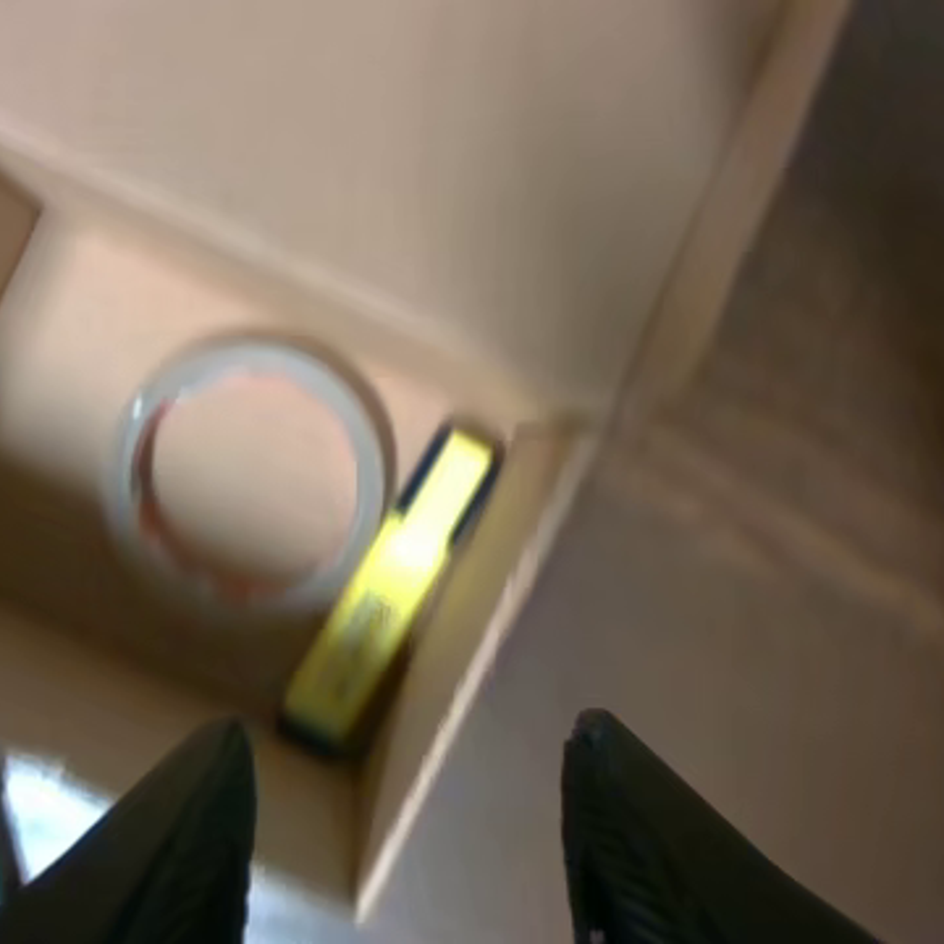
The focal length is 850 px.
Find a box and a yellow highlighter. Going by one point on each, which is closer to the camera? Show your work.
Box: at (444, 184), depth ≈ 20.3 cm
Yellow highlighter: at (326, 698), depth ≈ 29.2 cm
Compare the depths: 20.3 < 29.2
Closer: box
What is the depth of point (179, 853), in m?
0.066
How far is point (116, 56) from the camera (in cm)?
20.0
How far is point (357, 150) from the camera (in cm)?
20.2
